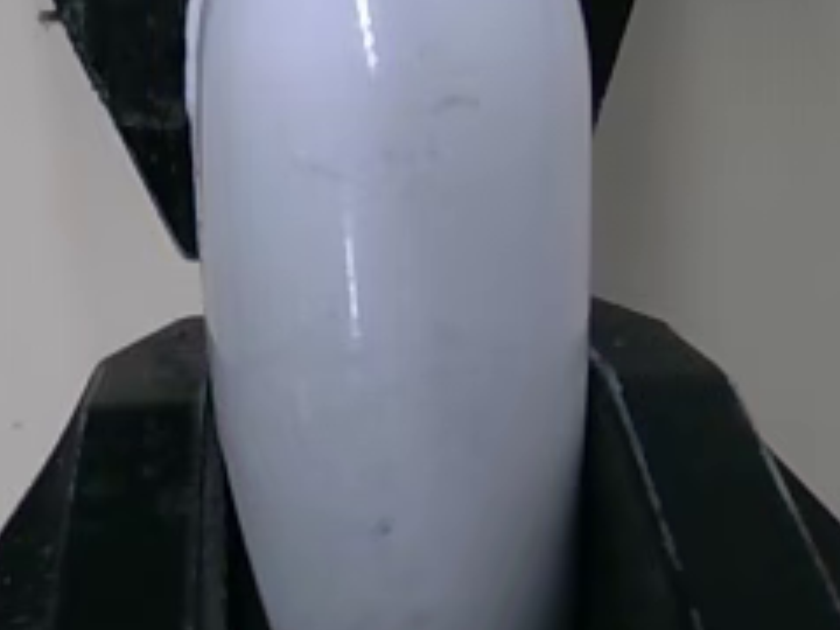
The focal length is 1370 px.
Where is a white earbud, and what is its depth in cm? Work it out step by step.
Position in the image: (383, 29)
Edge pixels: (208, 304), (586, 304)
Apparent size = 586 − 208 = 378 px
Real size ≈ 2.0 cm
Distance from the camera = focal length × real size / apparent size = 1370 × 2.0 / 378 = 7.2 cm
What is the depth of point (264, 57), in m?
0.069
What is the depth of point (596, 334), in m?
0.079
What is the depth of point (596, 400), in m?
0.075
